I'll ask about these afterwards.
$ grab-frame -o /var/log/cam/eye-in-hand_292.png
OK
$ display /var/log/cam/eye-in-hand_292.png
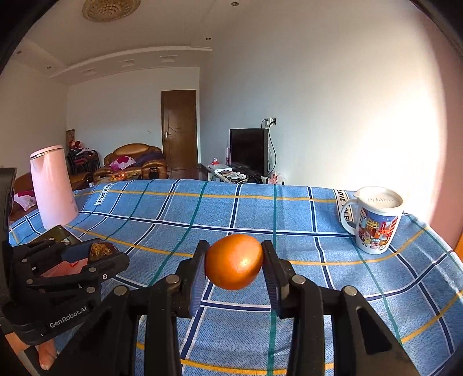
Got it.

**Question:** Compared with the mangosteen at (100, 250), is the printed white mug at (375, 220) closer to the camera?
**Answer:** no

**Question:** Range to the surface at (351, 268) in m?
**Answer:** about 0.21 metres

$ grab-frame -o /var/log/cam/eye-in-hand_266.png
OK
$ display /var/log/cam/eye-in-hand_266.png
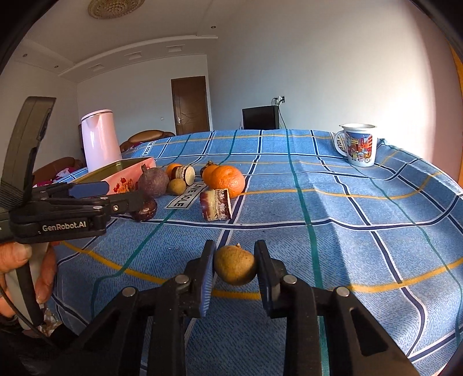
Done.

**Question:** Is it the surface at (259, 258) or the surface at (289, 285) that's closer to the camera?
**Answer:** the surface at (289, 285)

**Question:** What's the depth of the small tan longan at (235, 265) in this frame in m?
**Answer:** about 0.09 metres

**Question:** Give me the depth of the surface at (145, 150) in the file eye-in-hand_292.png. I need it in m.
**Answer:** about 3.43 metres

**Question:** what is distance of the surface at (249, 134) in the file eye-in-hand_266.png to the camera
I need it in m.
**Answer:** about 0.51 metres

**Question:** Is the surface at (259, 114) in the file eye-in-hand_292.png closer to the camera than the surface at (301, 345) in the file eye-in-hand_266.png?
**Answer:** no

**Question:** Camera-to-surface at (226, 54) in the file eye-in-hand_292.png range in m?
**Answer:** about 2.22 metres

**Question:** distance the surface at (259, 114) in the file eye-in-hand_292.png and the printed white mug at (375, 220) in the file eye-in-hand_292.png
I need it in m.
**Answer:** about 1.87 metres

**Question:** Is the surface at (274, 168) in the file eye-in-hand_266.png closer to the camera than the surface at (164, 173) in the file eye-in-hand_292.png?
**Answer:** yes

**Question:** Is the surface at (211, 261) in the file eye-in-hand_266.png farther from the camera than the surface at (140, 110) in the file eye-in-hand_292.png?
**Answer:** no

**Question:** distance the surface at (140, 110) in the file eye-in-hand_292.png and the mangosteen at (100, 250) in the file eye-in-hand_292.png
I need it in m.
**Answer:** about 4.45 metres

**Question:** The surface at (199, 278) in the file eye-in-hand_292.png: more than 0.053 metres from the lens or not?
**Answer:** yes

